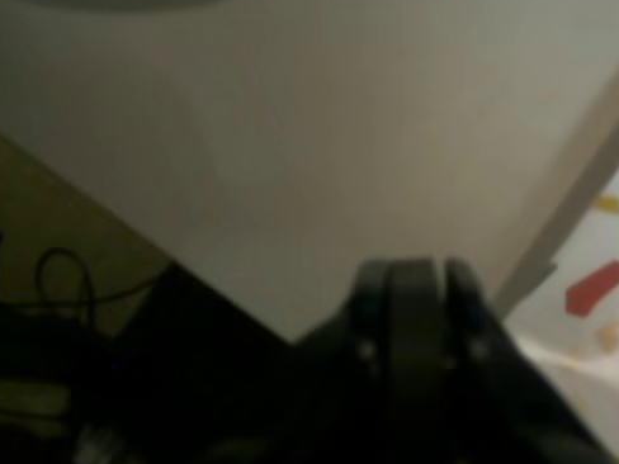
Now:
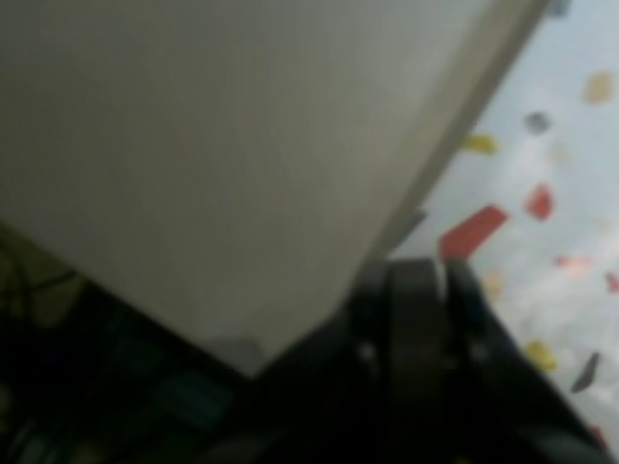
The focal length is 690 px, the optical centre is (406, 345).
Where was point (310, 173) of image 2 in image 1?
[440, 220]
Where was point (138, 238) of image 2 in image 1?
[277, 272]
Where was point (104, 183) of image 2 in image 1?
[248, 219]
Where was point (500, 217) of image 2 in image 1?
out of view
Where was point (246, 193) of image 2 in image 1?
[380, 236]
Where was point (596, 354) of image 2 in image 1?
out of view
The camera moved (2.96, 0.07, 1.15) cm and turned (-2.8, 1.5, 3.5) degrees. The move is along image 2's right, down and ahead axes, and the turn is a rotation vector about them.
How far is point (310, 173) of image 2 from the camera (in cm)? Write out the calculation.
In image 1: (440, 220)
Lens distortion: small
Without the rotation = (440, 220) rotated by (2.8, -1.5, -3.5) degrees = (413, 184)
Parallax in x = 413 − 310 = 103 px
Pixels from centre = 413 − 406 = 7 px
Depth = (focal length × move right − pixels from centre × move ahead) / parallax = (690 × 2.96 − 7 × 1.15) / 103 = (2042.4 − 8.05) / 103 = 2034.35 / 103 = 19.8 cm
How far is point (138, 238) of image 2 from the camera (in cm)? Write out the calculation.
In image 1: (277, 272)
Lens distortion: small
Without the rotation = (277, 272) rotated by (2.8, -1.5, -3.5) degrees = (252, 246)
Parallax in x = 252 − 138 = 114 px
Pixels from centre = 252 − 406 = -154 px
Depth = (focal length × move right − pixels from centre × move ahead) / parallax = (690 × 2.96 − (-154) × 1.15) / 114 = (2042.4 − (-177.1)) / 114 = 2219.5 / 114 = 19.5 cm
